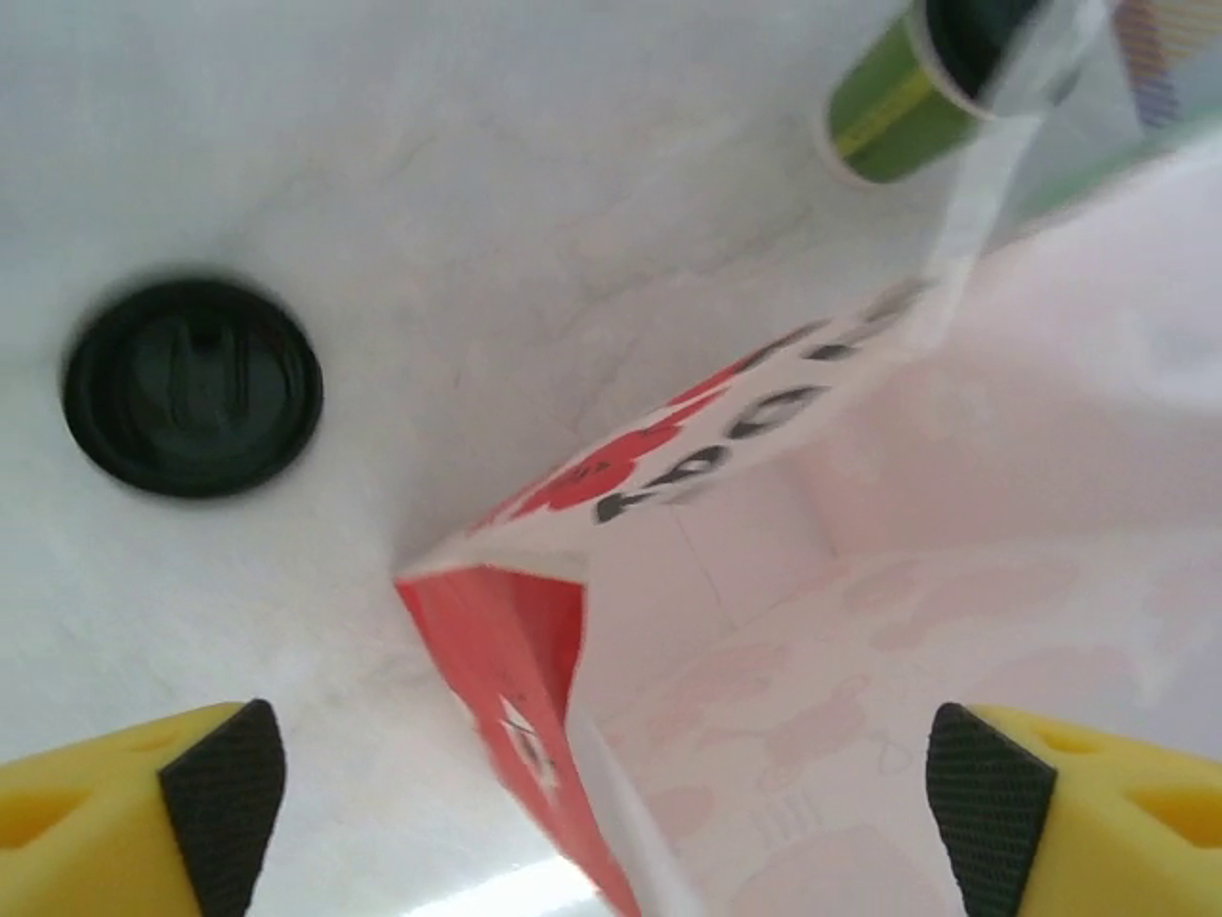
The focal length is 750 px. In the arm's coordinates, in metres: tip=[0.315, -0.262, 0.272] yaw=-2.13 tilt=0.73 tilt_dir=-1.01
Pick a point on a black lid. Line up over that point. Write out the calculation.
Black lid: at (193, 381)
Spot straight below the gripper: (394, 645)
Error right in the picture: about -0.084 m
Error up in the picture: about 0.104 m
Picture right, in the arm's axes = (cos(yaw), sin(yaw)) = (cos(-2.13), sin(-2.13)) = (-0.531, -0.848)
Picture up, in the arm's axes = (-sin(yaw), cos(yaw)) = (0.848, -0.531)
Move = error right * picture right + error up * picture up = -0.084 * (-0.531, -0.848) + 0.104 * (0.848, -0.531) = (0.133, 0.016) m
Target = tip + move = (0.315, -0.262) + (0.133, 0.016) = (0.448, -0.246) m
Length of the move = sqrt(0.133^2 + 0.016^2) = 0.134 m
Lined up to begin with (within 0.02 m)? 0.134 >= 0.02, so no
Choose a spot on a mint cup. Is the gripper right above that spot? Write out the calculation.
Mint cup: at (905, 106)
Spot straight below the gripper: (394, 645)
Error right in the picture: about 0.229 m
Error up in the picture: about 0.259 m
Picture right, in the arm's axes = (cos(yaw), sin(yaw)) = (cos(-2.13), sin(-2.13)) = (-0.531, -0.848)
Picture up, in the arm's axes = (-sin(yaw), cos(yaw)) = (0.848, -0.531)
Move = error right * picture right + error up * picture up = 0.229 * (-0.531, -0.848) + 0.259 * (0.848, -0.531) = (0.098, -0.332) m
Target = tip + move = (0.315, -0.262) + (0.098, -0.332) = (0.413, -0.594) m
Length of the move = sqrt(0.098^2 + (-0.332)^2) = 0.346 m
Lined up (within 0.02 m)? 0.346 >= 0.02, so no
